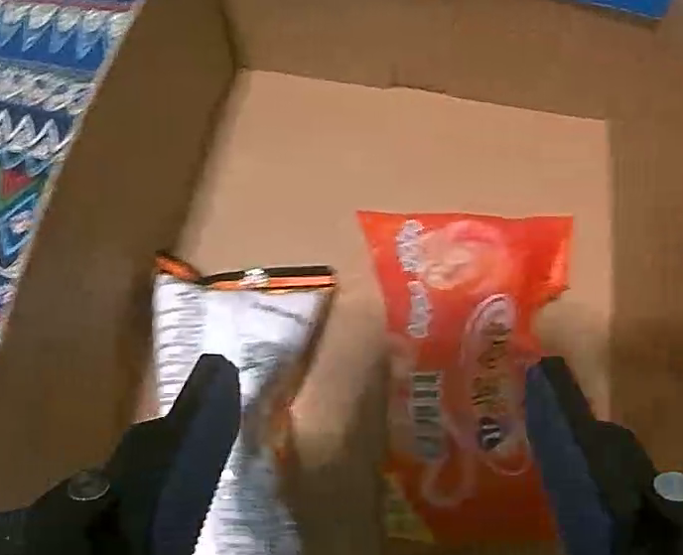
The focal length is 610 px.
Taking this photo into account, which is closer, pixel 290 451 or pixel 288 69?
pixel 290 451

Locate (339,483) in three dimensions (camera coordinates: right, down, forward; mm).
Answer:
(-2, 89, 255)

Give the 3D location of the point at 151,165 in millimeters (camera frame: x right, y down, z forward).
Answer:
(-82, -47, 250)

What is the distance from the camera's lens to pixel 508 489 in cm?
21.2

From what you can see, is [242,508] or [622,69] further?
[622,69]

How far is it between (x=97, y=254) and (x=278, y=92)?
0.511ft

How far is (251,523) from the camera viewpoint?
20.1cm

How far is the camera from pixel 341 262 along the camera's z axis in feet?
0.96

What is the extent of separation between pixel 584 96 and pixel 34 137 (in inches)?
12.45

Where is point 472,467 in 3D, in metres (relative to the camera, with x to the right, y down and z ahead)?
(0.047, 0.070, 0.214)

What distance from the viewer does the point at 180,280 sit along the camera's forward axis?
0.26 m

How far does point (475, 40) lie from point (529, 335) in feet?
0.48

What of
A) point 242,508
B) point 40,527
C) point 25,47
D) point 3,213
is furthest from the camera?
point 25,47

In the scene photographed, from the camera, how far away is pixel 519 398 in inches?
8.92

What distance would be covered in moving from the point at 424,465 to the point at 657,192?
0.498 feet

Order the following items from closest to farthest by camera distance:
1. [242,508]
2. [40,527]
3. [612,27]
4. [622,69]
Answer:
[40,527] < [242,508] < [612,27] < [622,69]

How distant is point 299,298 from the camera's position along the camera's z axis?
25.9 cm

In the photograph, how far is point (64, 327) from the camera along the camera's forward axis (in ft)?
0.64

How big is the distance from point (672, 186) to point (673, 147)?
17 millimetres

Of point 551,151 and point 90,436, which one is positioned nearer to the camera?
point 90,436

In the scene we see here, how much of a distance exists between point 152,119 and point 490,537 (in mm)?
216

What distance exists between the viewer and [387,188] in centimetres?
30.5

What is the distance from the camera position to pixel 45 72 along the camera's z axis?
336 millimetres
